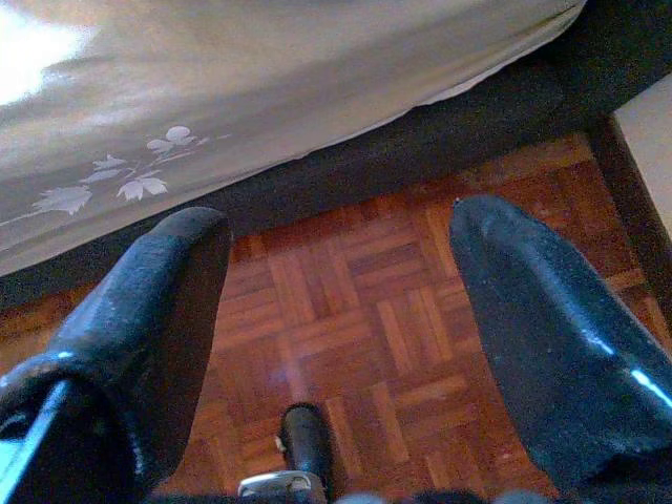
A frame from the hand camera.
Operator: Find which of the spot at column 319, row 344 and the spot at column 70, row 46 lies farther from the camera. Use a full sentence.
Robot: In terms of distance to the camera, between the spot at column 319, row 344 and the spot at column 70, row 46 the larger belongs to the spot at column 319, row 344.
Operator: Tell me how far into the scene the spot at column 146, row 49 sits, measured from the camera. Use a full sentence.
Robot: Measured from the camera, the spot at column 146, row 49 is 31.2 cm away.
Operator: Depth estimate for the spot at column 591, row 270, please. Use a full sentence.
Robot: From the lens, the spot at column 591, row 270 is about 6.7 cm away.
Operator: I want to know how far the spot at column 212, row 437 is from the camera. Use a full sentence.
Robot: Along the camera's viewing axis, the spot at column 212, row 437 is 66.7 cm out.
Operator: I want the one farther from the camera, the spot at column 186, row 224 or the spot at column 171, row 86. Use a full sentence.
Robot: Of the spot at column 186, row 224 and the spot at column 171, row 86, the more remote from the camera is the spot at column 171, row 86.
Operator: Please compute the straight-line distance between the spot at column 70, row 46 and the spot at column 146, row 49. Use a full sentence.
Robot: As the crow flies, the spot at column 70, row 46 to the spot at column 146, row 49 is 5.4 cm.
